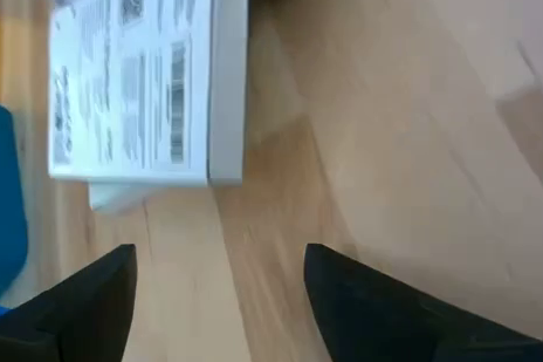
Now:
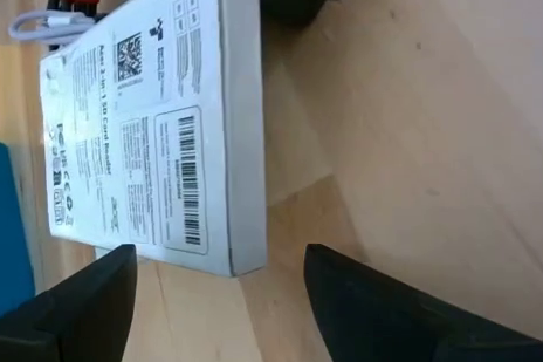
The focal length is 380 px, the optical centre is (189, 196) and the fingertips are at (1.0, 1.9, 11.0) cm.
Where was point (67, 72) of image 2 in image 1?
[76, 22]
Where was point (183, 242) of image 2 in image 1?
[168, 160]
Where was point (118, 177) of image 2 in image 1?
[116, 110]
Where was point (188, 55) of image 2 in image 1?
out of view
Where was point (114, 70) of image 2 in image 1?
[119, 15]
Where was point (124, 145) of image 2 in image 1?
[123, 80]
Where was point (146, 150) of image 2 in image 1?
[142, 82]
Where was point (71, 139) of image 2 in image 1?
[75, 83]
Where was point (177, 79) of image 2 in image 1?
[173, 14]
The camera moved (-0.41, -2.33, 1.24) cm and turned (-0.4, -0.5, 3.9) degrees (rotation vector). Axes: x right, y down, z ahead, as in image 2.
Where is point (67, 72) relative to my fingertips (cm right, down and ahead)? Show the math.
Same point in image 1: (76, 22)
Lens distortion: small
With the camera's turn undone = (76, 22) rotated by (0.4, 0.5, -3.9) degrees = (68, 27)
Parallax in y = 27 − 72 = -45 px
Pixels from centre = 27 − 196 = -169 px
Depth = (focal length × move down − pixels from centre × move ahead) / parallax = (380 × (-2.33) − (-169) × 1.24) / (-45) = (-885.4 − (-209.56)) / (-45) = -675.84 / (-45) = 15.0 cm
Right of the camera = (x − centre x) × depth / focal length = (67 − 189) × 15.0 / 380 = -4.8 cm
Down from the camera = (y − centre y) × depth / focal length = (72 − 196) × 15.0 / 380 = -4.9 cm
From the fingertips = (right, down, depth) − fingertips = (-4.8, -4.9, 15.0) − (1.0, 1.9, 11.0) = (-5.8, -6.8, 4.0) cm
Would the fingertips close on that exact spot? no
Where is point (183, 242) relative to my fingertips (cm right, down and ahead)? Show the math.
Same point in image 1: (168, 160)
Lens distortion: small
With the camera's turn undone = (168, 160) rotated by (0.4, 0.5, -3.9) degrees = (169, 159)
Parallax in y = 159 − 242 = -83 px
Pixels from centre = 159 − 196 = -37 px
Depth = (focal length × move down − pixels from centre × move ahead) / parallax = (380 × (-2.33) − (-37) × 1.24) / (-83) = (-885.4 − (-45.88)) / (-83) = -839.52 / (-83) = 10.1 cm
Right of the camera = (x − centre x) × depth / focal length = (183 − 189) × 10.1 / 380 = -0.2 cm
Down from the camera = (y − centre y) × depth / focal length = (242 − 196) × 10.1 / 380 = 1.2 cm
From the fingertips = (right, down, depth) − fingertips = (-0.2, 1.2, 10.1) − (1.0, 1.9, 11.0) = (-1.2, -0.7, -0.9) cm
Would the fingertips close on that exact spot? yes
